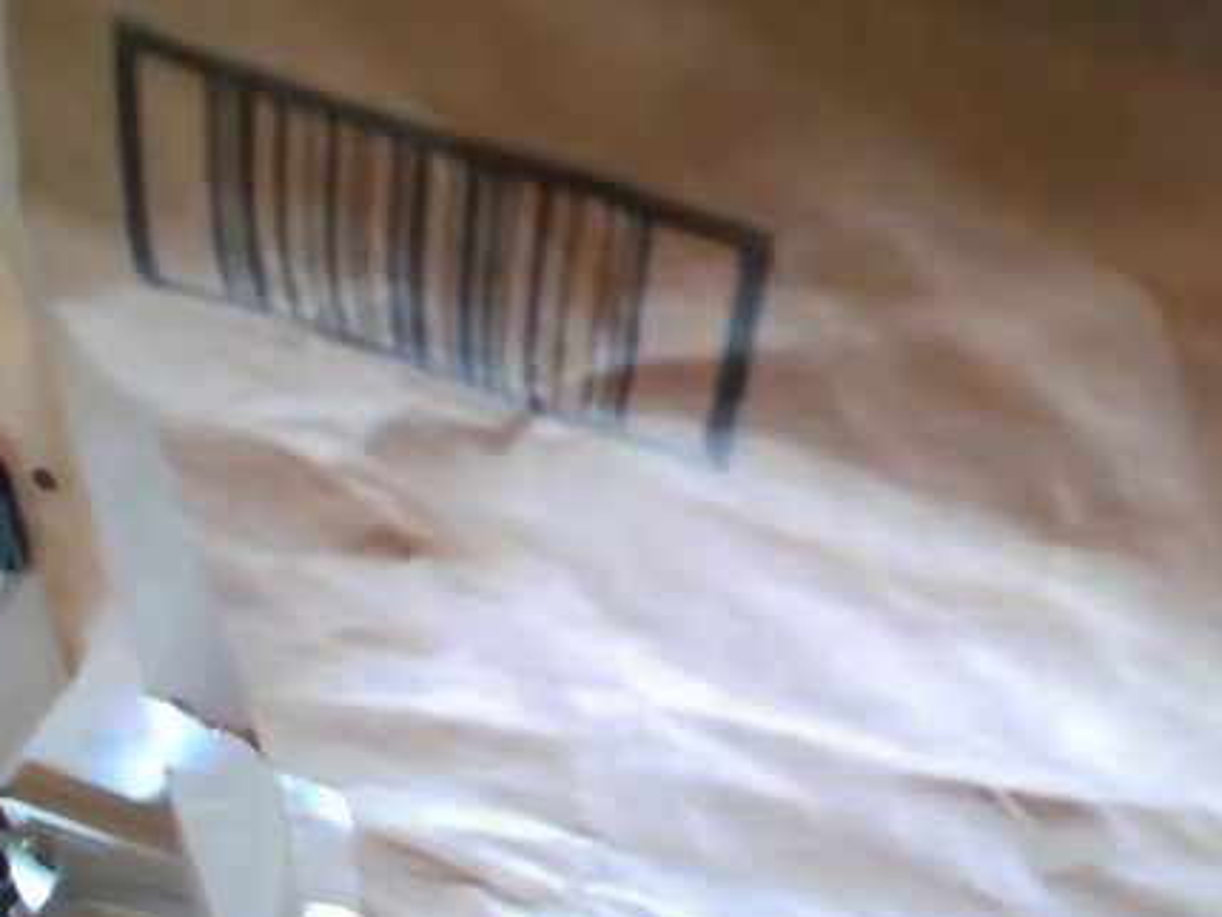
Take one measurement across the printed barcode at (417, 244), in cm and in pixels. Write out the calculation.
Actual span ≈ 7.6 cm
Opposite edges: (120, 148), (751, 354)
Span in pixels = √((751 − 120)² + (354 − 148)²) = 664 px
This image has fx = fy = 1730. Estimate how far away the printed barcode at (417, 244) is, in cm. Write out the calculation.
Distance from the camera = focal length × actual span / span in pixels = 1730 × 7.6 / 664 = 19.8 cm
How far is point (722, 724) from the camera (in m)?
0.295
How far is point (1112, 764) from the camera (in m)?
0.252
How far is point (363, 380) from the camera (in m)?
0.219
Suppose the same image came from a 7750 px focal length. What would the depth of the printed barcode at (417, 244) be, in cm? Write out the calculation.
Distance from the camera = focal length × actual span / span in pixels = 7750 × 7.6 / 664 = 88.7 cm
